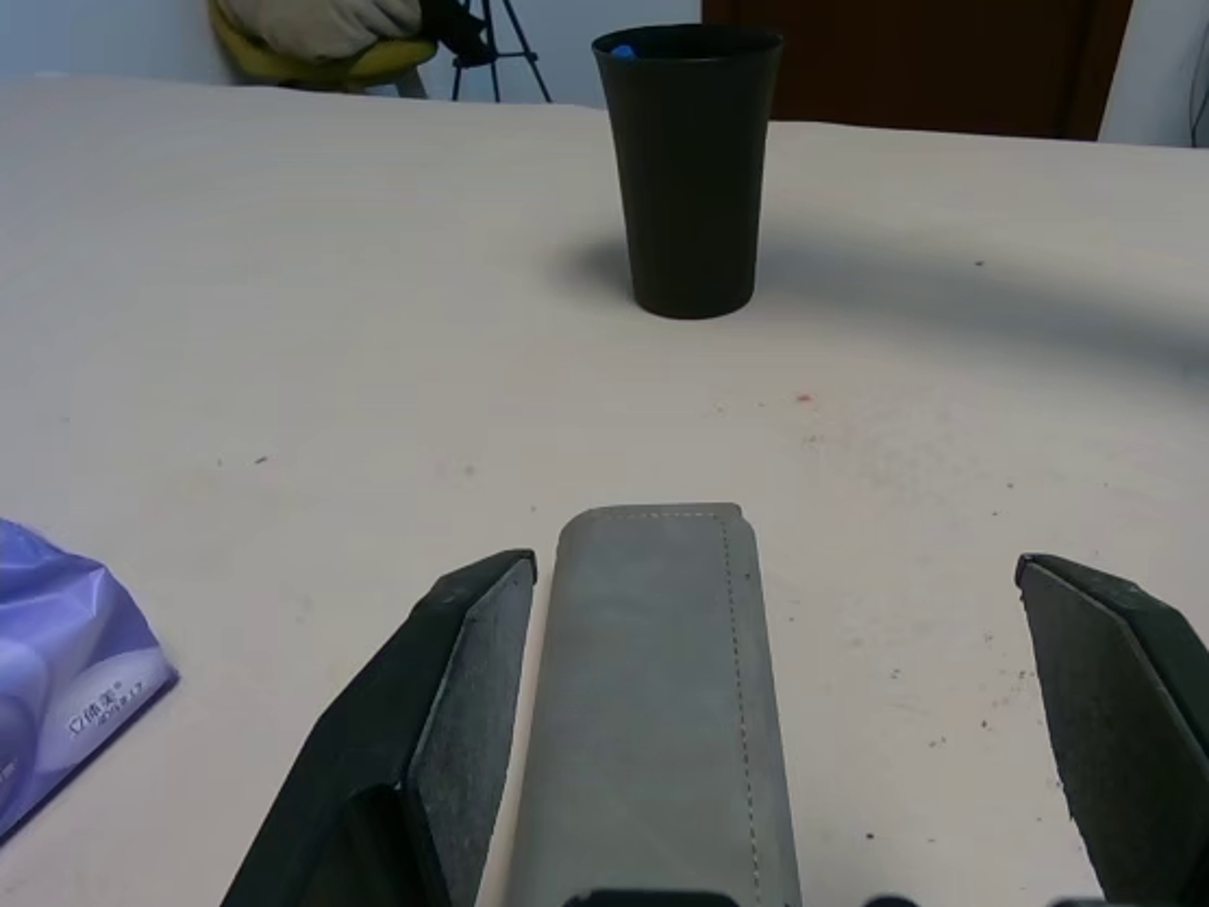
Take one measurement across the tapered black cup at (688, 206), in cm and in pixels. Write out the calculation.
True size ≈ 13.3 cm
Opposite edges: (688, 25), (688, 318)
Size in pixels = 318 - 25 = 293 px
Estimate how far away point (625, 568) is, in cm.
23.0
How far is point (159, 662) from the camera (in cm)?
22.6
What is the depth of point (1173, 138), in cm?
184.3
